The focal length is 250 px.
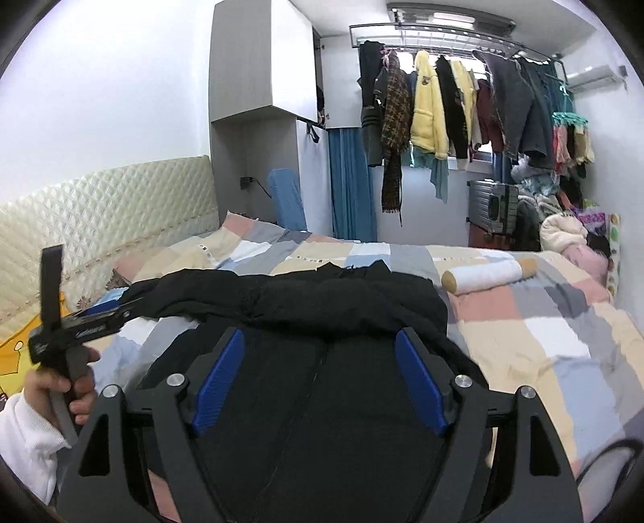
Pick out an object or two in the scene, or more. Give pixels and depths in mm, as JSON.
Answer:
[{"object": "white roll", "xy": [487, 276], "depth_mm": 603}]

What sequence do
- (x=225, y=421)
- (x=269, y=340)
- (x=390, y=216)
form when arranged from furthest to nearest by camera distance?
1. (x=390, y=216)
2. (x=269, y=340)
3. (x=225, y=421)

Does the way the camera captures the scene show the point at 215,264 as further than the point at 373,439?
Yes

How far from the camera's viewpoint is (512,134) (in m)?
1.030

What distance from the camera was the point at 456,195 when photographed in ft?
6.826

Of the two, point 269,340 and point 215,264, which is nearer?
point 269,340

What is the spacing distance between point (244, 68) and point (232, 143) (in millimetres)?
551

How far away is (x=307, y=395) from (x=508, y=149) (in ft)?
5.630

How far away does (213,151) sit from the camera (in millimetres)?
1355

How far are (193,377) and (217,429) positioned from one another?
0.892 ft

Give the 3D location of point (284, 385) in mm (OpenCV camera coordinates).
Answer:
(-50, 176, 335)

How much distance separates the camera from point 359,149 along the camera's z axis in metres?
2.099

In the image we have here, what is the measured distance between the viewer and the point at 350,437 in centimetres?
24.4

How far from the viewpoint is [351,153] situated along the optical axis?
83.69 inches

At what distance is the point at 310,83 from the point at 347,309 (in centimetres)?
183.4

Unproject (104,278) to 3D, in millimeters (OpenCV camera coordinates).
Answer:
(-883, 49, 741)

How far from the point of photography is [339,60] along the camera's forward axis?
68.35 inches

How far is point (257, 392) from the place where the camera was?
1.064 feet
